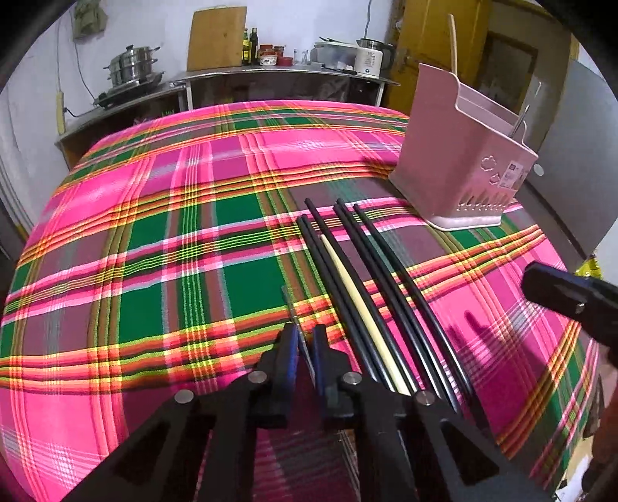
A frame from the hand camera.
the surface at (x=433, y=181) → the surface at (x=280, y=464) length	241 mm.
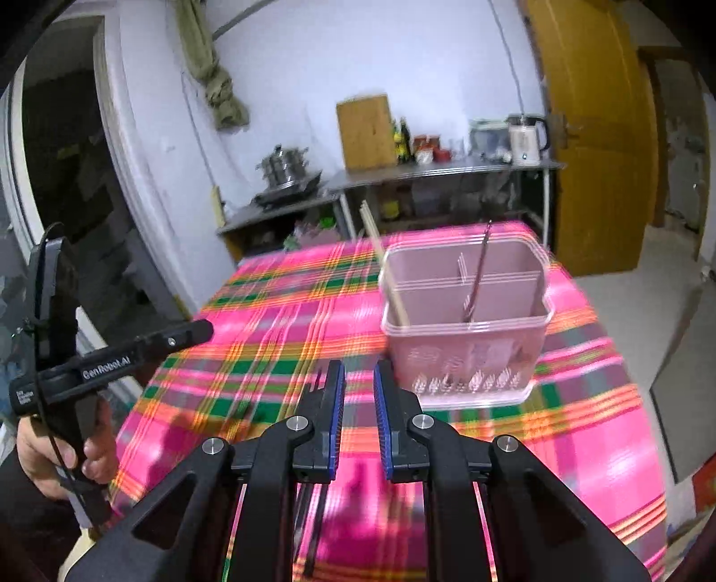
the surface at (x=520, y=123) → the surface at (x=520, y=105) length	495 mm.
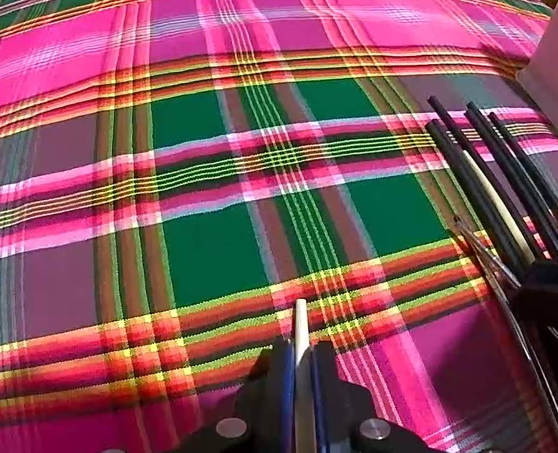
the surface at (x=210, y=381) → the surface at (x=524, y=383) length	123 mm.
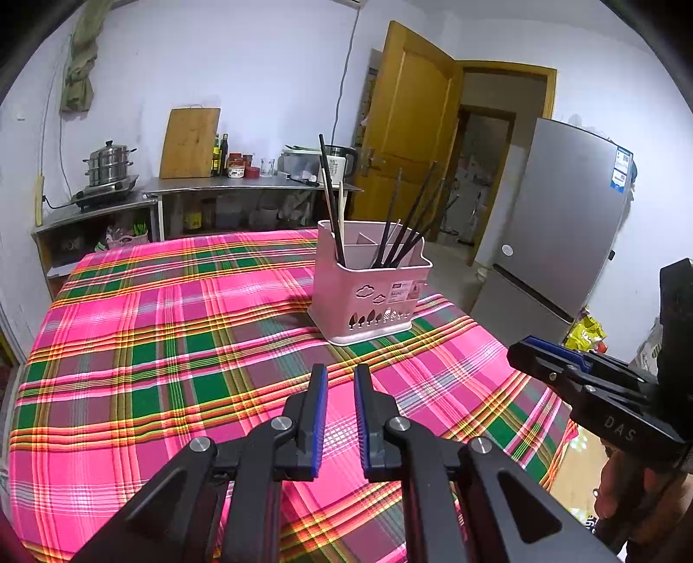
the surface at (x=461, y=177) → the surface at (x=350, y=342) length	3863 mm.
